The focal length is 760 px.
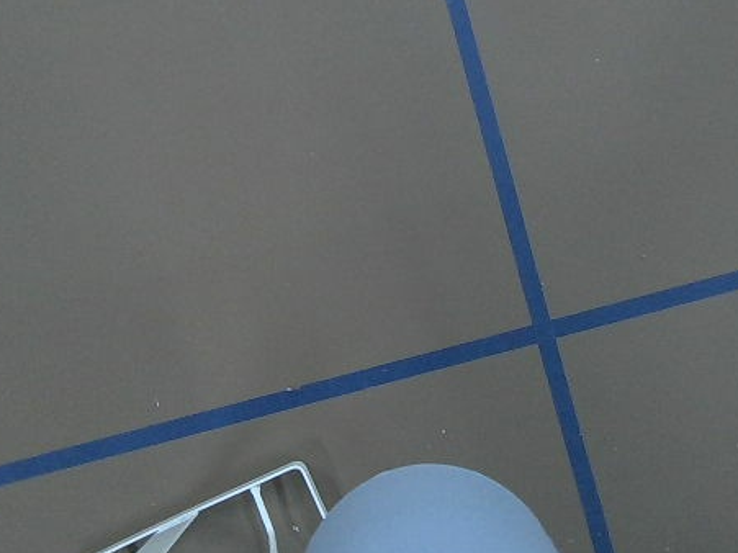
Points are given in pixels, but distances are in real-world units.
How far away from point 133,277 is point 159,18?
13.8 centimetres

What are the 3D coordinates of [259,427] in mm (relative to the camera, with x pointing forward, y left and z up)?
(392, 56, -78)

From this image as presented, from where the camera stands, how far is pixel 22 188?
0.40m

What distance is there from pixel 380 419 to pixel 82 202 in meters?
0.19

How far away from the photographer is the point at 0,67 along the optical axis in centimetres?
40.4

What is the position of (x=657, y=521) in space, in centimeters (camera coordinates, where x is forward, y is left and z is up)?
(39.5, -15.2, -12.9)

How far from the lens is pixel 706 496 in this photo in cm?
39.6

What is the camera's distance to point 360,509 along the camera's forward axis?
173mm

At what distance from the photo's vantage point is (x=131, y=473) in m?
0.39

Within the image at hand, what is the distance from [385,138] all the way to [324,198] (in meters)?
0.05

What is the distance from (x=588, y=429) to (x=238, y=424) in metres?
0.18

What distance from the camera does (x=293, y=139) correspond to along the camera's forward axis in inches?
15.95

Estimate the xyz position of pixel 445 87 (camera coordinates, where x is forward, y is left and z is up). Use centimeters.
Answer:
(41.0, -4.2, 10.2)

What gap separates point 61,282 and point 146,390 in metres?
0.07

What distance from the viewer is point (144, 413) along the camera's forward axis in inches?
15.40

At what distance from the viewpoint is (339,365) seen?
396 millimetres

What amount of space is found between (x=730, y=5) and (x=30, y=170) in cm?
38.9

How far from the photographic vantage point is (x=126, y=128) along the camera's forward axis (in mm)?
403
